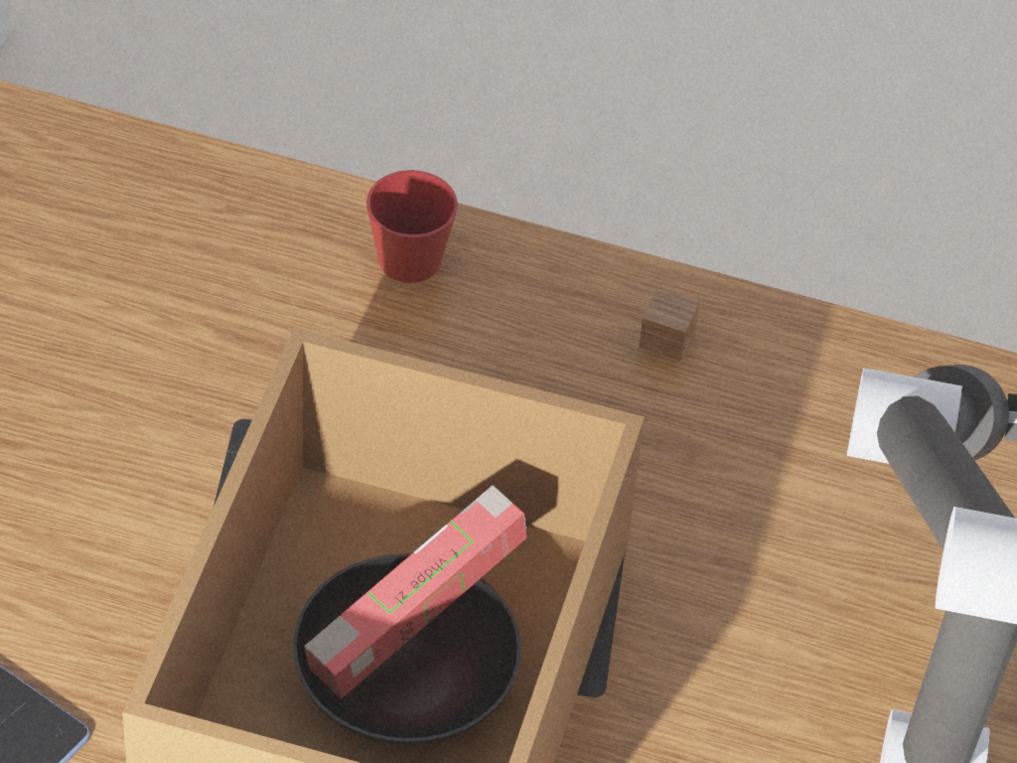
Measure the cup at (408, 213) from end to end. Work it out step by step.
Actual size ~ 9.9 cm
Edges: (390, 276), (421, 171)
Size in pixels = sqrt((421 - 390)**2 + (276 - 171)**2) = 109 px
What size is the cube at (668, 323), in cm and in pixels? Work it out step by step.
Actual size ~ 5.6 cm
Edges: (659, 354), (678, 294)
Size in pixels = sqrt((678 - 659)**2 + (354 - 294)**2) = 63 px
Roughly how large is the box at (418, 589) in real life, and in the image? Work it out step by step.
Actual size ~ 21.2 cm
Edges: (318, 676), (514, 506)
Size in pixels = sqrt((514 - 318)**2 + (676 - 506)**2) = 259 px
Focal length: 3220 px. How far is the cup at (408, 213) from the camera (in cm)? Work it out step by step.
Depth = focal length * actual size / size in pixels = 3220 * 9.9 / 109 = 292.5 cm
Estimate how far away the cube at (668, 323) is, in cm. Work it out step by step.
Depth = focal length * actual size / size in pixels = 3220 * 5.6 / 63 = 286.2 cm
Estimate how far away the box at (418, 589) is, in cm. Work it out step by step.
Depth = focal length * actual size / size in pixels = 3220 * 21.2 / 259 = 263.6 cm
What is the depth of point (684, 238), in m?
4.032
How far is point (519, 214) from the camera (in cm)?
404.4
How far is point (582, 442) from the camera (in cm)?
263.9
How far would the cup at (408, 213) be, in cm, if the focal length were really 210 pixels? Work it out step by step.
Depth = focal length * actual size / size in pixels = 210 * 9.9 / 109 = 19.1 cm
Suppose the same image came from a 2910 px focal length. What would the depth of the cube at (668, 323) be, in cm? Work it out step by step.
Depth = focal length * actual size / size in pixels = 2910 * 5.6 / 63 = 258.7 cm
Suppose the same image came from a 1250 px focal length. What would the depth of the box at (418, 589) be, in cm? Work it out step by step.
Depth = focal length * actual size / size in pixels = 1250 * 21.2 / 259 = 102.3 cm
